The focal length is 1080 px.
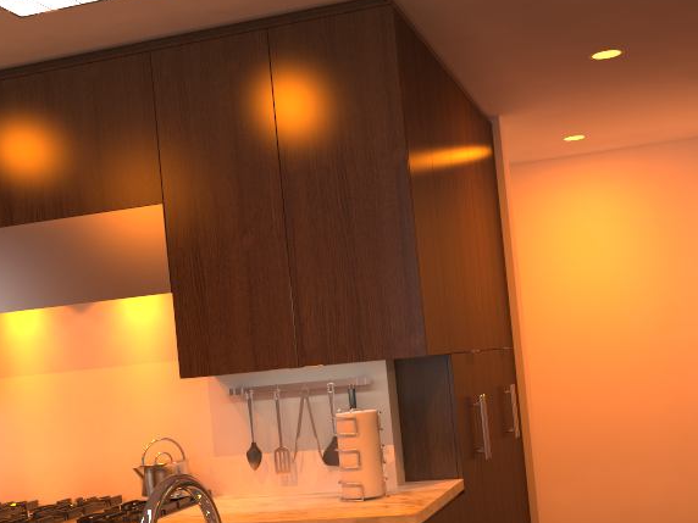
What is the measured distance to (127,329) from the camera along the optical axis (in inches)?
164

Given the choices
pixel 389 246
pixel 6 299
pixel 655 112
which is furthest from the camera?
pixel 655 112

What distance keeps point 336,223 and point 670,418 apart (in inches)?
161

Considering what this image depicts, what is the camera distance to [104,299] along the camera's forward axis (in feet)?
12.7

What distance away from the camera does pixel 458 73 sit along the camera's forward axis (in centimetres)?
483

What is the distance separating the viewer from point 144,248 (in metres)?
3.83

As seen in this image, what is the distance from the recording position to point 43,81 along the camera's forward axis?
398 cm

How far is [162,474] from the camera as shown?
3838 millimetres

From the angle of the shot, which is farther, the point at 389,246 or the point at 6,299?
the point at 6,299

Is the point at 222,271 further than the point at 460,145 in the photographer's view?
No

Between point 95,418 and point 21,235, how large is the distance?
77 cm

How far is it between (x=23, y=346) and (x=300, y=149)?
58.0 inches

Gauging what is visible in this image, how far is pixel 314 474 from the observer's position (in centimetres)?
392

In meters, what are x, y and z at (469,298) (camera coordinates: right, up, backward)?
(0.49, -0.15, -4.47)

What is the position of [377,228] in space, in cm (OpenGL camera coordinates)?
(9, 11, -360)

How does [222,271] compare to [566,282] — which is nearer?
[222,271]

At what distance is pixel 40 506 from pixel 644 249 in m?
4.48

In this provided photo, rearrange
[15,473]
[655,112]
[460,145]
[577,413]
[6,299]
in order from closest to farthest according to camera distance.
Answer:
[6,299], [15,473], [460,145], [655,112], [577,413]

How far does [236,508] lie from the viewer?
362 centimetres

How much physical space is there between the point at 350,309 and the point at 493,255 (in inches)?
72.2

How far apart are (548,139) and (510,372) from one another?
177cm

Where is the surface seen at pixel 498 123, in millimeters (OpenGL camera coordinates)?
(784, 721, -5778)

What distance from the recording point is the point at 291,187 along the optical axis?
3.70 m
